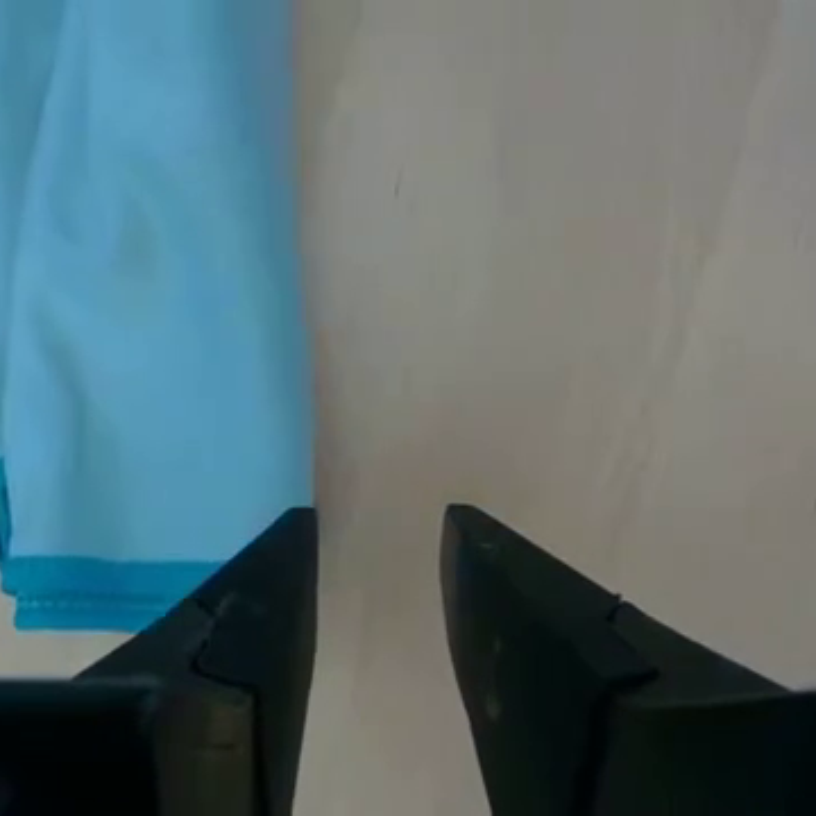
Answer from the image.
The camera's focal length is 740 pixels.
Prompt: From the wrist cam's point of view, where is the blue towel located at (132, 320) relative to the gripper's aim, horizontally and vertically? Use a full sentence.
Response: The sideways and vertical offset from the gripper's axis to the blue towel located at (132, 320) is 2.1 inches to the left and 0.7 inches up.

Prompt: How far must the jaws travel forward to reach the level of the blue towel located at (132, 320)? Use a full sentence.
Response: Ignoring sideways offset, the blue towel located at (132, 320) is ahead of the fingertips along the gripper's axis by 2.7 inches.

